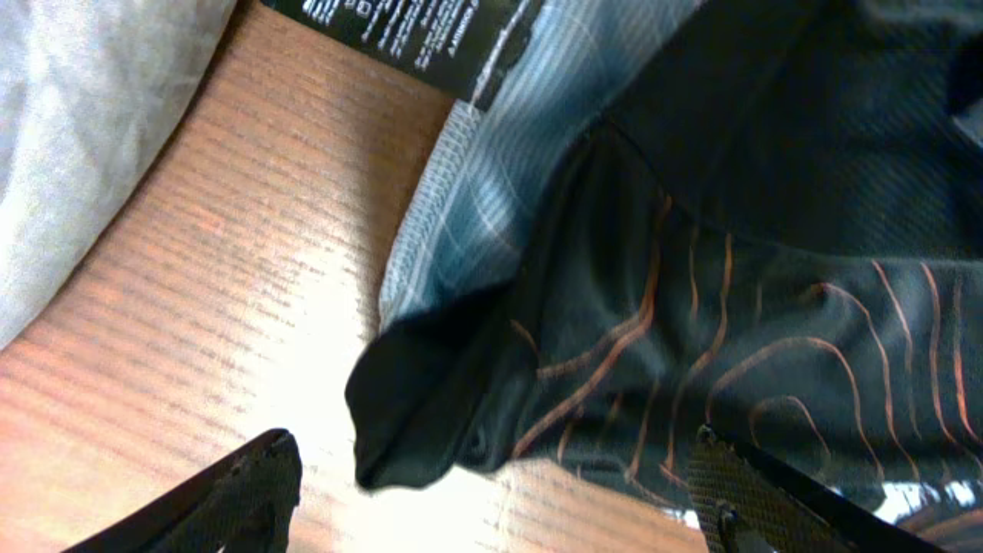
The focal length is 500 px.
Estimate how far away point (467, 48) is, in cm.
10.9
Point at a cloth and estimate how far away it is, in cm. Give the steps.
Pixel: (742, 294)
Edges: (664, 48), (664, 507)
Size in pixels = 507 - 48 = 459 px
Physical size ≈ 12.7 cm
Distance from the camera = focal length * physical size / size in pixels = 500 * 12.7 / 459 = 13.8 cm
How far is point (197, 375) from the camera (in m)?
0.14
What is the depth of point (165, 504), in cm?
6.4
